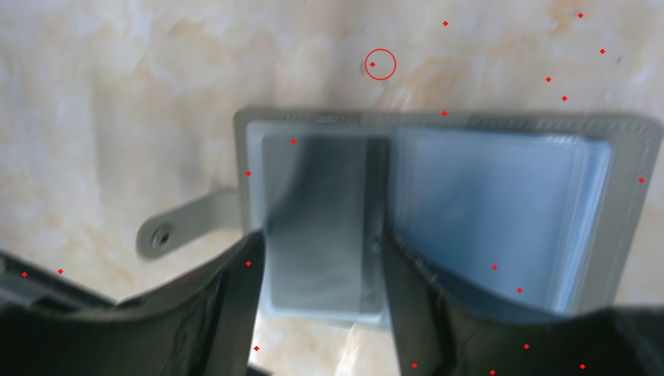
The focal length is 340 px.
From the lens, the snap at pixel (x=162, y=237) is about 14.8 centimeters away.
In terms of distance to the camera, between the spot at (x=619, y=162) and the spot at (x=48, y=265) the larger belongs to the spot at (x=48, y=265).
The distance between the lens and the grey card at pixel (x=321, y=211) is 14.8 centimeters.
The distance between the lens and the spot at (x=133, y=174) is 19.1 centimeters.
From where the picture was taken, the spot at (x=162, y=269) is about 20.6 centimeters away.
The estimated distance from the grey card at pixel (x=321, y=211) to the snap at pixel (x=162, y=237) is 7.0 centimeters.
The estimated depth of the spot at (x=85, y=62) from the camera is 18.0 centimeters.
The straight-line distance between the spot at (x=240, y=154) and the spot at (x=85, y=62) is 10.4 centimeters.
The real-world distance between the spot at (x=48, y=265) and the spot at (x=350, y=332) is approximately 22.4 centimeters.
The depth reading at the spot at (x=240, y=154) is 16.5 centimeters.
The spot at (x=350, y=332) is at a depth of 17.5 centimeters.
